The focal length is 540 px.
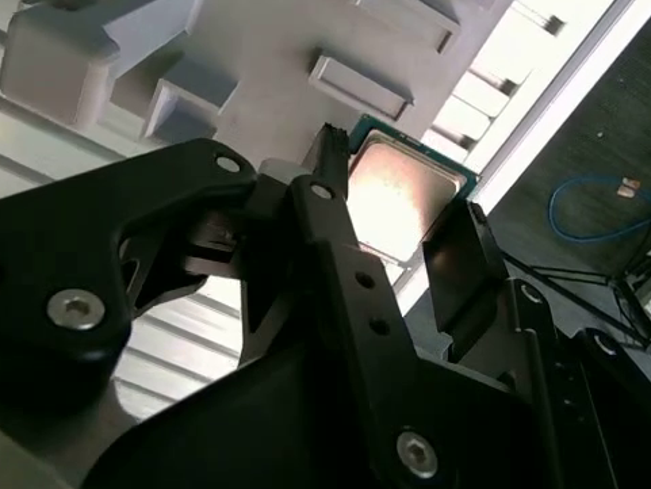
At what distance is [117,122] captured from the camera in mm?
329

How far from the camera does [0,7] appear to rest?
0.297 metres

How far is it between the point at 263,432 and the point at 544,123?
0.967ft

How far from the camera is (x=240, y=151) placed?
0.327 metres

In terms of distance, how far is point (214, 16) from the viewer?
0.284 meters

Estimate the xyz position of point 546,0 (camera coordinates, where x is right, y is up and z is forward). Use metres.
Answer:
(0.117, 0.129, 0.271)

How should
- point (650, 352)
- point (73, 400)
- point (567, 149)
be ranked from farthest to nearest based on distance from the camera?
1. point (567, 149)
2. point (650, 352)
3. point (73, 400)

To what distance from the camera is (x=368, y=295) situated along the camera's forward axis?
3.36 inches

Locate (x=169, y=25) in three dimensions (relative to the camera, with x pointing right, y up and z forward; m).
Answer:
(-0.073, 0.103, 0.251)

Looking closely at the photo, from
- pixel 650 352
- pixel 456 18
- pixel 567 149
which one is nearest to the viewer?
pixel 456 18

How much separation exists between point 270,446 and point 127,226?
0.040 meters

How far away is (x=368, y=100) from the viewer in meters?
0.293

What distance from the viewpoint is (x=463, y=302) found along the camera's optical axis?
0.129 metres

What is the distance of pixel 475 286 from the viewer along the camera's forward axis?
0.126 meters

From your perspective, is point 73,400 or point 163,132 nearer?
point 73,400

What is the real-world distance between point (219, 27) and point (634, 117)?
3.795ft

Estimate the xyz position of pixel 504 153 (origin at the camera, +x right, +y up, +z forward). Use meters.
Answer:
(0.110, 0.056, 0.323)

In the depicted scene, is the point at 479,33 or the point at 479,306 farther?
the point at 479,33

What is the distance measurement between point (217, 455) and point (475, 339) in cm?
7.5

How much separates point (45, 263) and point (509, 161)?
30.0cm

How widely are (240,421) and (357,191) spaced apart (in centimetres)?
9.0

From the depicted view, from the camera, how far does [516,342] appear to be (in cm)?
10.0

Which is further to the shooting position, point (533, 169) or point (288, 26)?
point (533, 169)
